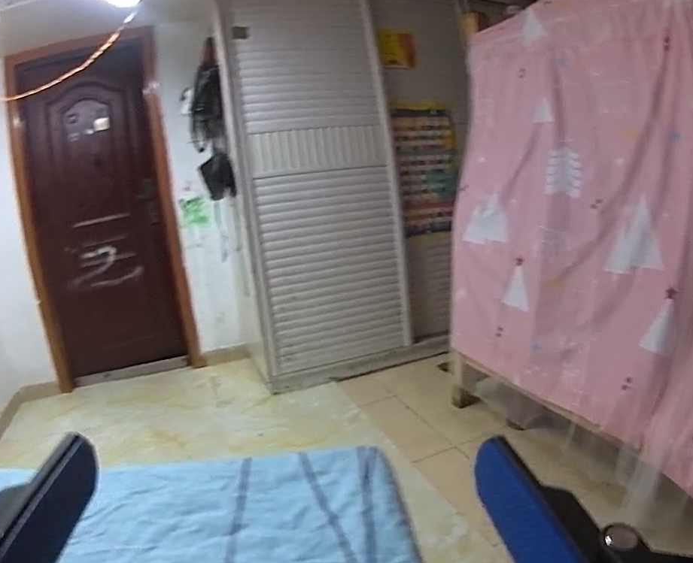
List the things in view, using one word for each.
Door, wardrobe, curtain, floor, wall, poster, cloth, gripper

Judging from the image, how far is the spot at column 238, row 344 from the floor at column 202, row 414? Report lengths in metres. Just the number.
0.74

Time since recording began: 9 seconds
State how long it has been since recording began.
9 seconds

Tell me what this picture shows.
A room with a dark reddish-brown door, a pale slatted wardrobe, a pink patterned curtain and a light blue striped cloth surface, seen between two gripper fingers.

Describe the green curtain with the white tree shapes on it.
The curtain is pink, not green.

